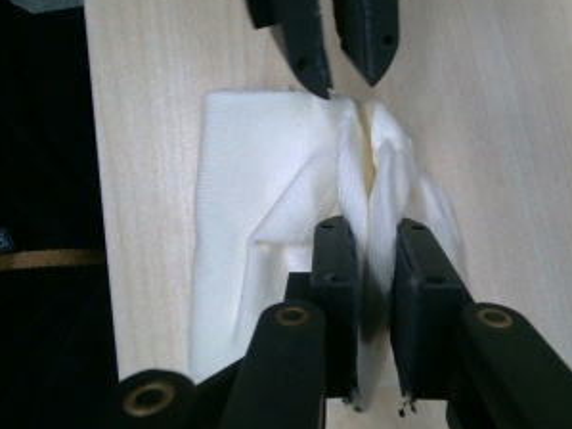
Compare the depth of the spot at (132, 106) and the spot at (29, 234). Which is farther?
The spot at (29, 234).
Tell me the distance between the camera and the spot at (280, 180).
110 mm.
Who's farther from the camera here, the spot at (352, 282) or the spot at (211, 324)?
The spot at (211, 324).
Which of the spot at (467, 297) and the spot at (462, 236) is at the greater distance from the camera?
The spot at (462, 236).
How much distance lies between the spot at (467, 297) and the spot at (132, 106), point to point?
133 mm.
